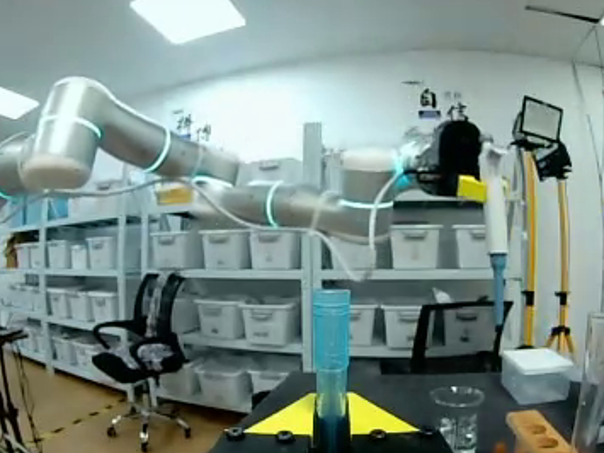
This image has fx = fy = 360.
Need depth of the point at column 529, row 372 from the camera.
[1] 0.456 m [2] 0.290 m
1
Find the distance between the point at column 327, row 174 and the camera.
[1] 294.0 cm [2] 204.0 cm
2
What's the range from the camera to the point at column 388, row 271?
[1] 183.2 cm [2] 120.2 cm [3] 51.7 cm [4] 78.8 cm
1
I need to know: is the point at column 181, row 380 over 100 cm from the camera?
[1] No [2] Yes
2
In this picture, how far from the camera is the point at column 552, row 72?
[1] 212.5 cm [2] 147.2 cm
1
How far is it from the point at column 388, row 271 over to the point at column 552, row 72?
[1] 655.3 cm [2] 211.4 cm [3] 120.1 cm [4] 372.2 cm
2
